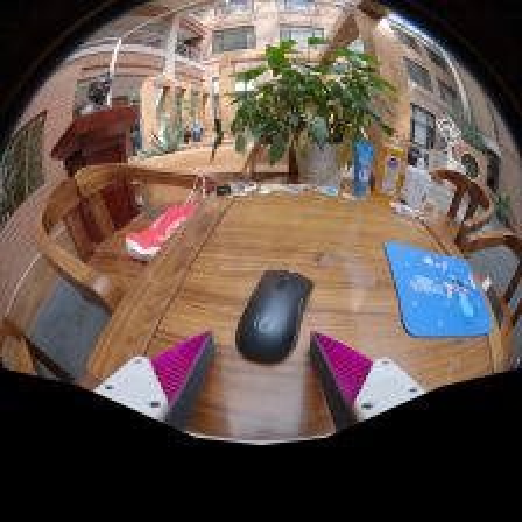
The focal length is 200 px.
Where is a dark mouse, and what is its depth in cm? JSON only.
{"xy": [269, 325], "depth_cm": 18.3}
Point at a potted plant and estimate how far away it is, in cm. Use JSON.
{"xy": [315, 113], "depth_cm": 72.9}
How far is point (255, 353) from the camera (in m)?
0.177
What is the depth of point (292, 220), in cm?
40.7
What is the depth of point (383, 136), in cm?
116.5
